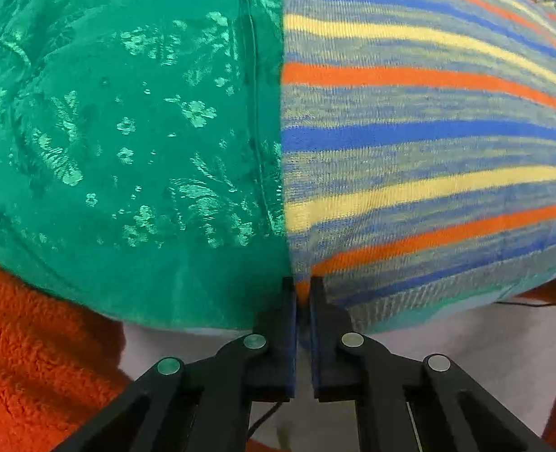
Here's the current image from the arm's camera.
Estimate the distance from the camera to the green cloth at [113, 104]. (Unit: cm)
Its depth is about 9.9 cm.

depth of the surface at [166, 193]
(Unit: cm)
Depth: 10.5 cm.

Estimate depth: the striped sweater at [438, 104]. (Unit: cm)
Depth: 10.5 cm.

